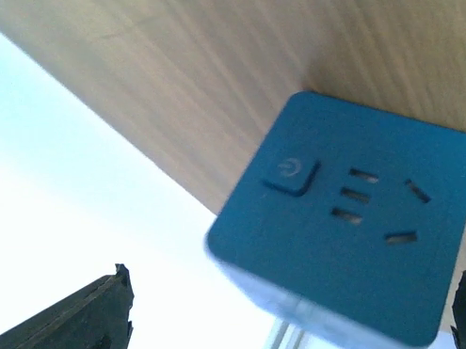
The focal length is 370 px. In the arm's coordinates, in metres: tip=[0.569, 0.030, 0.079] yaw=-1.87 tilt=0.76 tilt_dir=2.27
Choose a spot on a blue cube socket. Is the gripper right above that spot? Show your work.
Blue cube socket: at (337, 230)
Where the gripper would land: (291, 294)
Error right in the picture ≈ 0.004 m
Error up in the picture ≈ 0.013 m
Picture right, in the arm's axes = (cos(yaw), sin(yaw)) = (cos(-1.87), sin(-1.87)) = (-0.295, -0.956)
Picture up, in the arm's axes = (-sin(yaw), cos(yaw)) = (0.956, -0.295)
Move = error right × picture right + error up × picture up = 0.004 × (-0.295, -0.956) + 0.013 × (0.956, -0.295) = (0.011, -0.008) m
Target = tip + move = (0.569, 0.030) + (0.011, -0.008) = (0.580, 0.022) m
Distance to move = √(0.011² + (-0.008)²) = 0.014 m
Lined up (within 0.02 m)? 0.014 < 0.02, so yes
